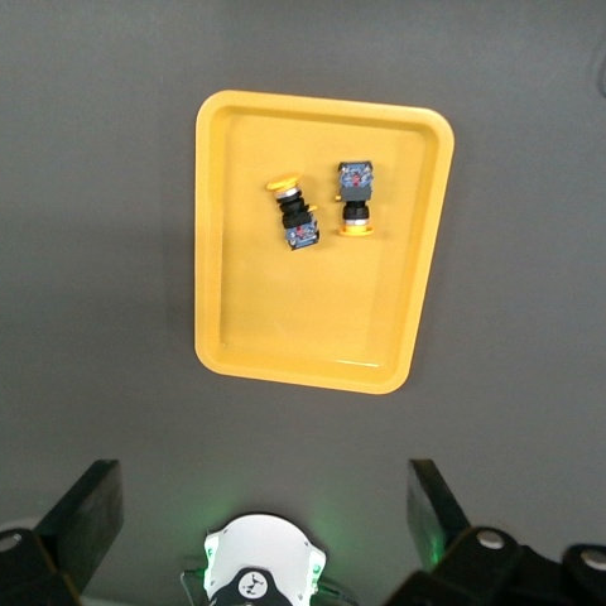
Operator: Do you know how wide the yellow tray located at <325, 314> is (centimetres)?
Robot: approximately 27 cm
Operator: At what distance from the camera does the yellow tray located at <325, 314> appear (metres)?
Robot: approximately 0.61 m
